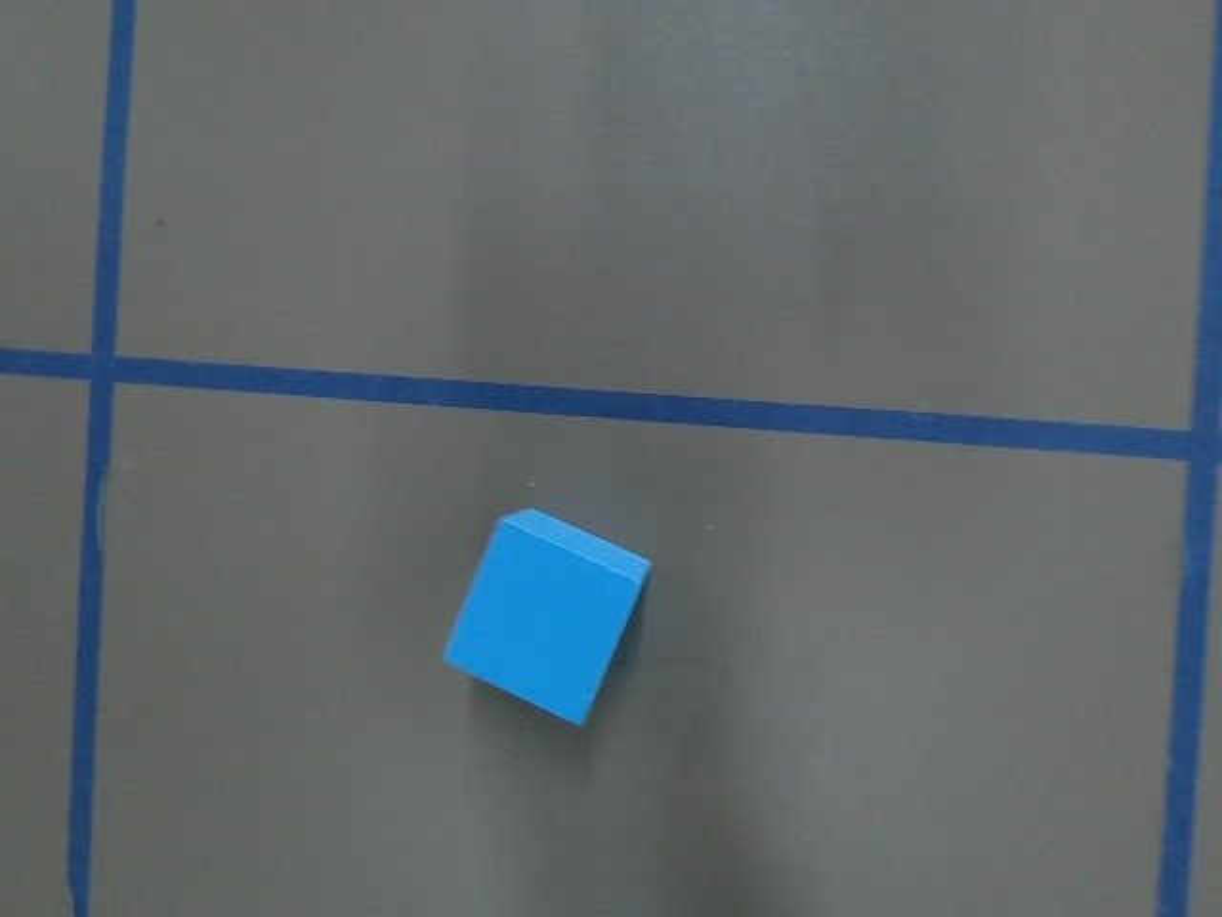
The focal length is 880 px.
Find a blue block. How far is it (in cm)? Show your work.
Location: (554, 593)
Endpoints: (474, 582), (618, 643)
Span in the image = √((618 − 474)² + (643 − 582)²) = 156 px
Real span ≈ 4.9 cm
Distance = focal length × real span ÷ span in the image = 880 × 4.9 ÷ 156 = 27.6 cm
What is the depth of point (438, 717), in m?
0.33
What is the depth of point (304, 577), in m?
0.34
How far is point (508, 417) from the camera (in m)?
0.33
